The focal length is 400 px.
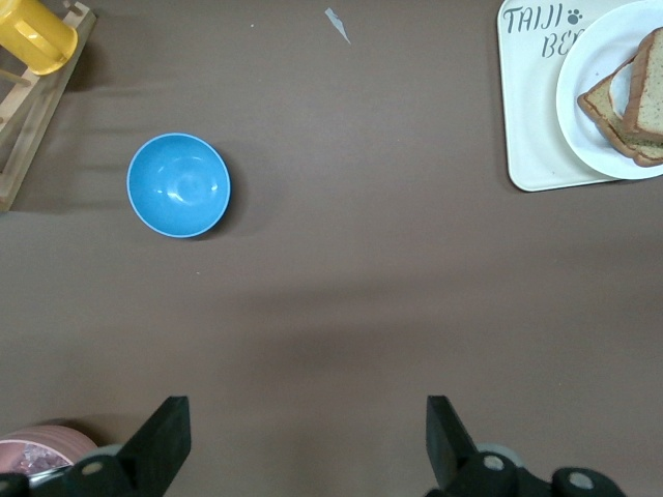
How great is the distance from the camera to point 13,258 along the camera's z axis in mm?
587

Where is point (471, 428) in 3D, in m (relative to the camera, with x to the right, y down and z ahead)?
(0.213, 0.272, 0.620)

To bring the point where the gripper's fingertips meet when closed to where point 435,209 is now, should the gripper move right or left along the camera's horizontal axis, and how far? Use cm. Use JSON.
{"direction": "right", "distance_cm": 15.5}

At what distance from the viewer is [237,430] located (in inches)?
24.46

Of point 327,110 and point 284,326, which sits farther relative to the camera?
point 284,326

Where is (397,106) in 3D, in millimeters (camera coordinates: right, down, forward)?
(87, -205, 558)

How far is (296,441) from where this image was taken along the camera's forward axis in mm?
623

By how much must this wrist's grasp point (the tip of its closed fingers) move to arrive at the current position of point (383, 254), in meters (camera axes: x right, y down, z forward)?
(0.082, -0.061, 0.421)

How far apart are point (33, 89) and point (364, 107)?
0.44 m

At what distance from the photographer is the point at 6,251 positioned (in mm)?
586

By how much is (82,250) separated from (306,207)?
1.101 ft

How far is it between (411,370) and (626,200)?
39.9 cm

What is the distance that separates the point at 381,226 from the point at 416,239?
0.06 meters

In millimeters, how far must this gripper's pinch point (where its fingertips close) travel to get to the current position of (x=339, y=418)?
494

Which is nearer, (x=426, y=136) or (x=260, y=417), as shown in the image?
(x=426, y=136)

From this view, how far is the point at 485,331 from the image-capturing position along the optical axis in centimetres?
60.0

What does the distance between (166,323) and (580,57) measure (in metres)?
0.70

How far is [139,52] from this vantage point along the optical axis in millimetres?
550

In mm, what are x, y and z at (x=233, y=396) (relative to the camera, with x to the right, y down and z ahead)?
(-155, 220, 614)

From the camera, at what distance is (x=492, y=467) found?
3.99 inches

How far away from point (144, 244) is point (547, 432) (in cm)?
67.6

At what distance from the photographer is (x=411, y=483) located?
24.90 inches

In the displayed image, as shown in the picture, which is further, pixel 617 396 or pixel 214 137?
pixel 617 396

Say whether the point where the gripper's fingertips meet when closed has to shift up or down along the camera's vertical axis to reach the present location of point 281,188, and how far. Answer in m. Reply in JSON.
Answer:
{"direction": "up", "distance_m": 0.154}

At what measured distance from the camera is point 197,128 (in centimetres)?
56.2
